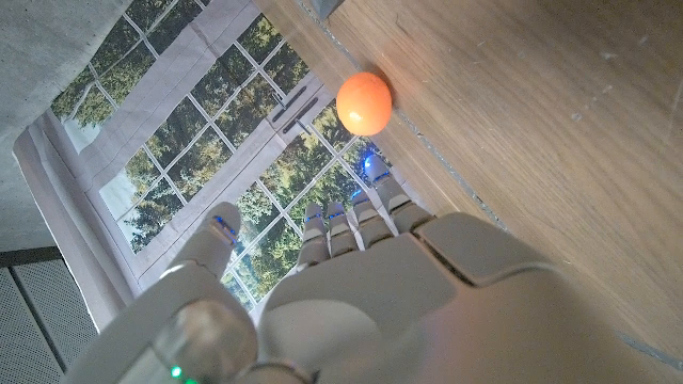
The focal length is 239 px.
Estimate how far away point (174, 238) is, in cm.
66.2
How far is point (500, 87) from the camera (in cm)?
16.8
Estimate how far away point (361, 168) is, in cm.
60.8
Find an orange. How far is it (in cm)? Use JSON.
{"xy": [363, 103], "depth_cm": 29.7}
